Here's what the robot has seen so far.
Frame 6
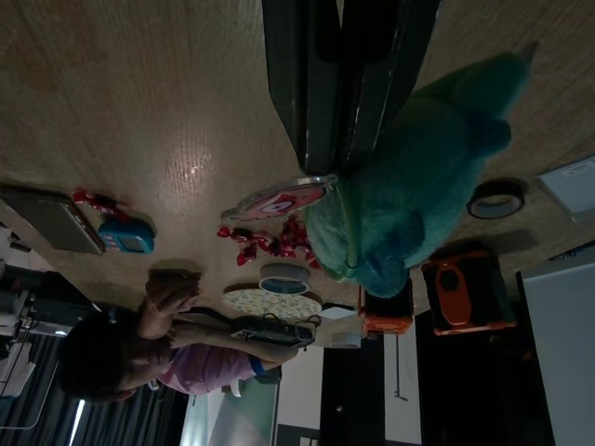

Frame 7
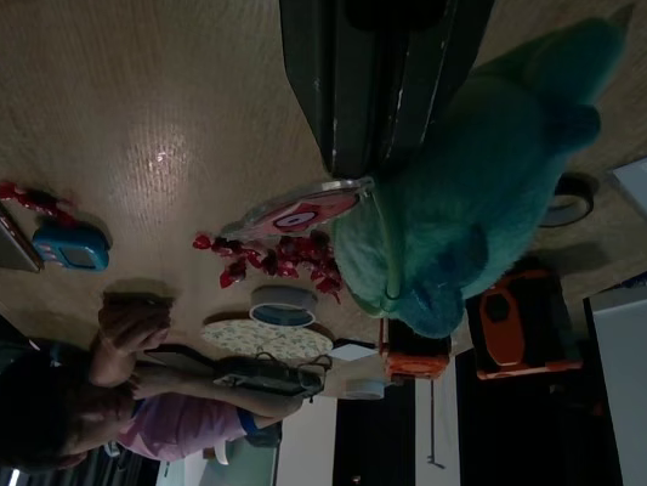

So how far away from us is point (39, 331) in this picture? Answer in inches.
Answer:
Around 30.1 inches.
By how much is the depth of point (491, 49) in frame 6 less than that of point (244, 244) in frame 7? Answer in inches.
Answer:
9.1 inches.
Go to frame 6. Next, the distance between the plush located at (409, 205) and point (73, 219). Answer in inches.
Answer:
Around 17.6 inches.
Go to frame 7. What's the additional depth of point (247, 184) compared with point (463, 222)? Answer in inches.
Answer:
Around 10.4 inches.
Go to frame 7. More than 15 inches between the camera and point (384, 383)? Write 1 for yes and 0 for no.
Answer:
1
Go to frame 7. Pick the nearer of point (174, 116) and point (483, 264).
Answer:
Point (483, 264).
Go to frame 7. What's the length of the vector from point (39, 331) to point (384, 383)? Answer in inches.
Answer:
Around 23.4 inches.
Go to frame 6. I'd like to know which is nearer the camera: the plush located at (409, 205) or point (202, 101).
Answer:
The plush located at (409, 205).
